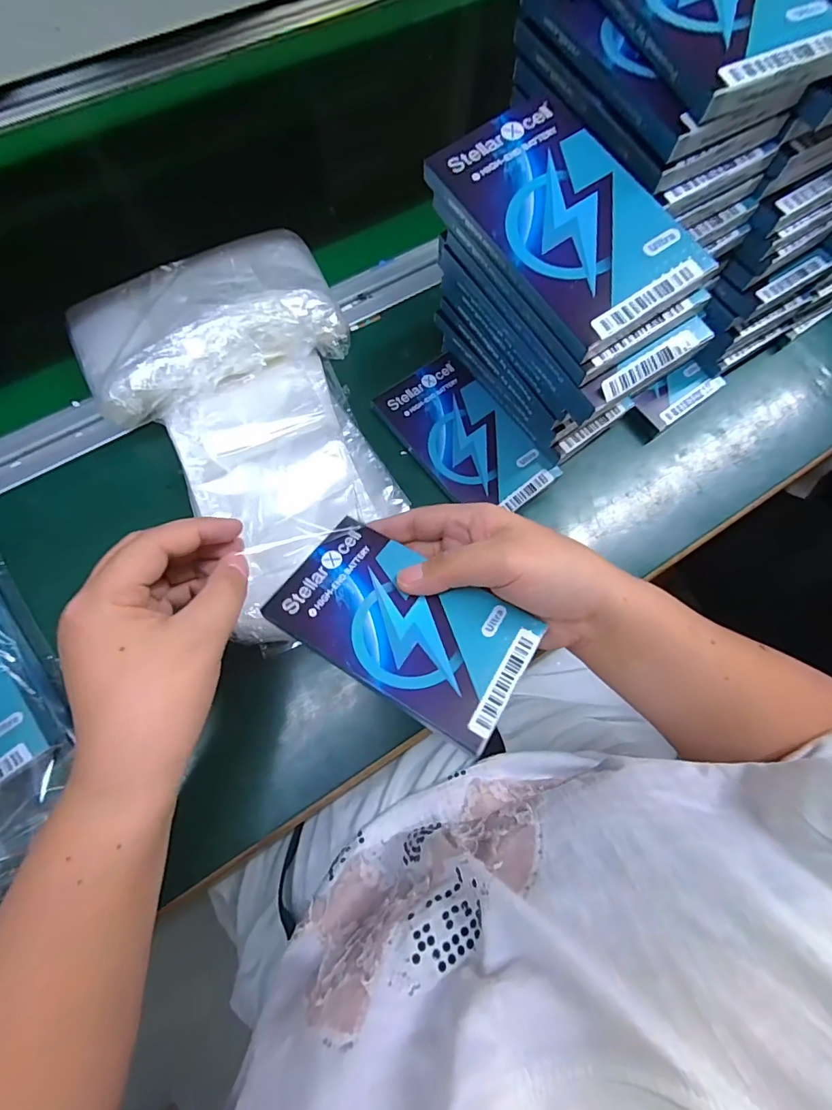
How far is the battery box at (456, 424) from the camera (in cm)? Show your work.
Edges: (406, 378), (525, 505)
True size ~ 13.2 cm
Size in pixels = sqrt((525 - 406)**2 + (505 - 378)**2) = 174 px
Focal length ~ 470 px
Depth = focal length * true size / size in pixels = 470 * 13.2 / 174 = 35.7 cm
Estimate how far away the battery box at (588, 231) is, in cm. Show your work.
Edges: (473, 132), (653, 317)
True size ~ 12.8 cm
Size in pixels = sqrt((653 - 473)**2 + (317 - 132)**2) = 258 px
Depth = focal length * true size / size in pixels = 470 * 12.8 / 258 = 23.3 cm
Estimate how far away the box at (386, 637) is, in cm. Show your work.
Edges: (300, 565), (513, 692)
True size ~ 13.2 cm
Size in pixels = sqrt((513 - 300)**2 + (692 - 565)**2) = 248 px
Depth = focal length * true size / size in pixels = 470 * 13.2 / 248 = 25.0 cm
